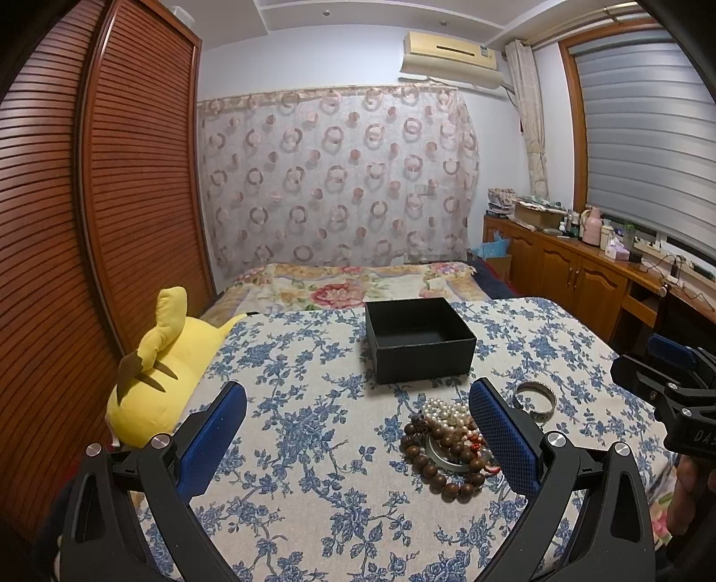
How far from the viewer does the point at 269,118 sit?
1.729 meters

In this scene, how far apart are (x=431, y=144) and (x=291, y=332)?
6.914 feet

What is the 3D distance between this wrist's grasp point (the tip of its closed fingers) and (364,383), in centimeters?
22.1

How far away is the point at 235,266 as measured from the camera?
2.201 meters

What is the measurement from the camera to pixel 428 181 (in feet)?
6.699

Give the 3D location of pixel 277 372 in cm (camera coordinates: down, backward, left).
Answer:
(9.4, -36.3, 11.1)

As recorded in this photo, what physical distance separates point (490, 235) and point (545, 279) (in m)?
0.821

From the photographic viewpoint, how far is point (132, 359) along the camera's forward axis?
399mm

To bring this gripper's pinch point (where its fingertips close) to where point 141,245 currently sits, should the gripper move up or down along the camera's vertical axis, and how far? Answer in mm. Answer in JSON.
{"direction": "up", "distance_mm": 239}

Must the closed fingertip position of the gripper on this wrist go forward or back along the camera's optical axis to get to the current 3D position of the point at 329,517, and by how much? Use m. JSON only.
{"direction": "forward", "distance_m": 0.050}

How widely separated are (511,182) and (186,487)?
2742 millimetres

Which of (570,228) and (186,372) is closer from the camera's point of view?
(186,372)

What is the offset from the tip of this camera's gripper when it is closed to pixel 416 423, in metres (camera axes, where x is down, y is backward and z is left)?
(0.084, -0.123, -0.059)

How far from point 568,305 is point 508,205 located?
101.9cm

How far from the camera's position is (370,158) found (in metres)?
1.956

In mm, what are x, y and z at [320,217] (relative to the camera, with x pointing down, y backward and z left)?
(-695, -2114, 300)

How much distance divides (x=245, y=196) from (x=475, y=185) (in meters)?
1.957

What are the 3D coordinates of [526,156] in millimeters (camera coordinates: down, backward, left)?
(-1356, -1891, -1541)

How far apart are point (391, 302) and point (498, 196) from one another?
218.8 centimetres

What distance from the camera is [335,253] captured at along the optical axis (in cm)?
224.7

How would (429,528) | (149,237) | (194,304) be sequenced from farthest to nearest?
(194,304) > (149,237) > (429,528)

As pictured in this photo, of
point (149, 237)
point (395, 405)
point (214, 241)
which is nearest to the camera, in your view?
point (395, 405)

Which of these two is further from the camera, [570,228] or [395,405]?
[570,228]

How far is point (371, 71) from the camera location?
1628mm

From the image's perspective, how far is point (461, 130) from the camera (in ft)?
6.091

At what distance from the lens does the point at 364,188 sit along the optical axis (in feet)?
6.740
